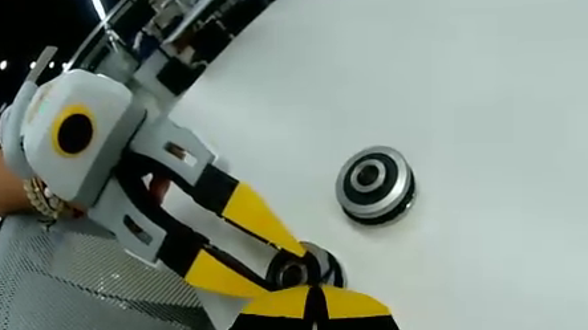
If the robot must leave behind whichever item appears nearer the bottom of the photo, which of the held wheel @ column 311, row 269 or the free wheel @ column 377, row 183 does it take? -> The free wheel
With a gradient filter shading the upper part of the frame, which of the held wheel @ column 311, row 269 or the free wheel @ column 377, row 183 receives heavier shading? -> The free wheel
